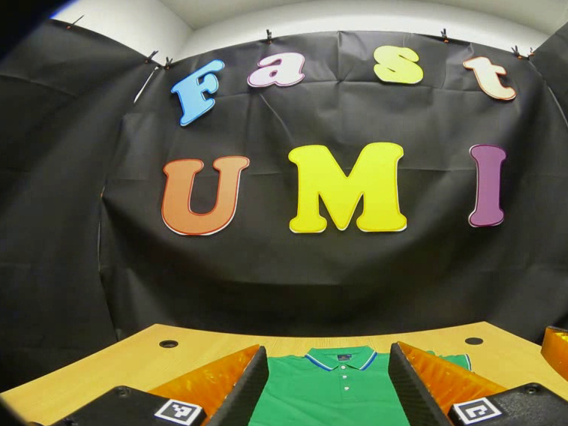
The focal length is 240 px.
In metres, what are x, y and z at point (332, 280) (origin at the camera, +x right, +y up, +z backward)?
(0.135, -0.217, -0.648)

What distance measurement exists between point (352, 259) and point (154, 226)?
66.2 centimetres

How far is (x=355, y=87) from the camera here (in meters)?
0.703

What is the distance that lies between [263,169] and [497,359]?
2.925ft

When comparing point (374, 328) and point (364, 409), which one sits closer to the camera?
point (364, 409)

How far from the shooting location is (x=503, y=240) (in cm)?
51.6

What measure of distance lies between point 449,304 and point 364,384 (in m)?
0.428

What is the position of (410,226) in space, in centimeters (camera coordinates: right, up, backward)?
(35.3, -3.9, -60.5)

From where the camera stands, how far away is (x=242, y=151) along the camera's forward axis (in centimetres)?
79.5

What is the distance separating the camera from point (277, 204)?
28.96 inches

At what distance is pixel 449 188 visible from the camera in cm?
57.8

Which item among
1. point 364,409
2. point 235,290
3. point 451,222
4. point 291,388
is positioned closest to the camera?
point 364,409

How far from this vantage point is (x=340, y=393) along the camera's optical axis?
1.003 feet

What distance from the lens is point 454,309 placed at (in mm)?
542

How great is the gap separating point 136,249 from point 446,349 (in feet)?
3.338

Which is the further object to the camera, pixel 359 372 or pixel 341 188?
pixel 341 188

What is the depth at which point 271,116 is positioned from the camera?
30.51 inches

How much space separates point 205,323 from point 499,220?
1037 millimetres

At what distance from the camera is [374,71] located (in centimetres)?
68.9

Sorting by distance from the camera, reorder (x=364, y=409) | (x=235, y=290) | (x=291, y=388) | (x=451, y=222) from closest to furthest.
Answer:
(x=364, y=409) < (x=291, y=388) < (x=451, y=222) < (x=235, y=290)

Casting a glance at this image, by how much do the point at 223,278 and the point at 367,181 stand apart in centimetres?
54.7

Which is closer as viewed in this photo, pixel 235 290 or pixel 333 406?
pixel 333 406

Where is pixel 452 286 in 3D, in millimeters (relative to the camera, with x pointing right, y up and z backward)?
(497, -244, -555)
